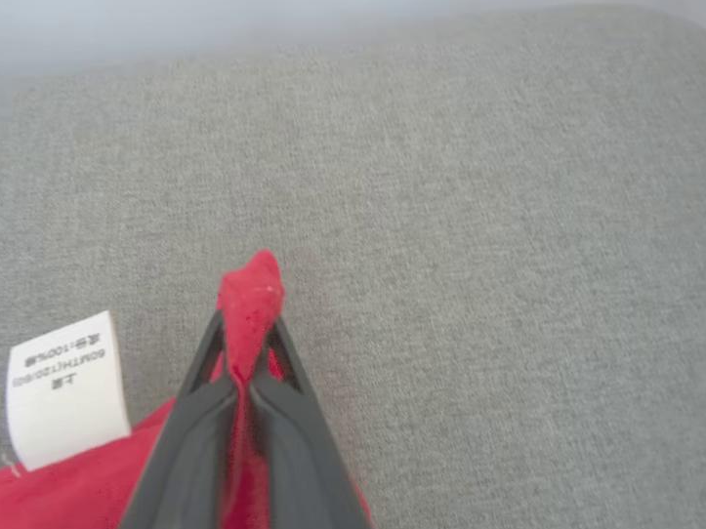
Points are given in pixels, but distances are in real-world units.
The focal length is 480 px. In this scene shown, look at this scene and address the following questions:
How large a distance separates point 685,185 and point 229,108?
0.214 meters

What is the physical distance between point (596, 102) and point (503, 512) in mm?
203

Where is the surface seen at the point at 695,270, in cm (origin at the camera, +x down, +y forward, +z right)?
(0.3, 22.3, 14.0)

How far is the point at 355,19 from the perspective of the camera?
40.7 centimetres

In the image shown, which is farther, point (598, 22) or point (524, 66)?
point (598, 22)

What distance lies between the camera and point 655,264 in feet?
0.724

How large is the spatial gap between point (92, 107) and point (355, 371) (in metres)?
0.188

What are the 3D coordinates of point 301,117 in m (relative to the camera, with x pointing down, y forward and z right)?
(-0.071, 0.237, -0.026)

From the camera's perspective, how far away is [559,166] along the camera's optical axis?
240mm

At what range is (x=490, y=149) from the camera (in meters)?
0.240

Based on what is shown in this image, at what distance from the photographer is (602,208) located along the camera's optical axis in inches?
9.09

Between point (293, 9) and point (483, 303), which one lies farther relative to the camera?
point (293, 9)

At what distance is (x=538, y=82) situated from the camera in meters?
0.269

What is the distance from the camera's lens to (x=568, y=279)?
0.690 ft

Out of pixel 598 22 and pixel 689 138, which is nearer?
pixel 689 138

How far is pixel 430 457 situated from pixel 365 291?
0.066 m

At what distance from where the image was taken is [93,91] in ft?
0.784

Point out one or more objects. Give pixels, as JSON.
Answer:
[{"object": "care tag", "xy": [65, 388]}]
